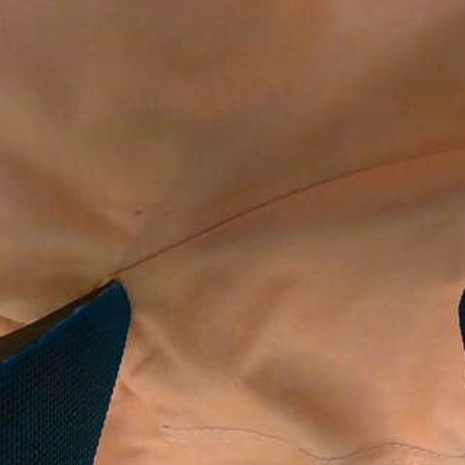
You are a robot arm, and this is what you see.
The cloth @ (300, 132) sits four centimetres from the gripper's fingertips.
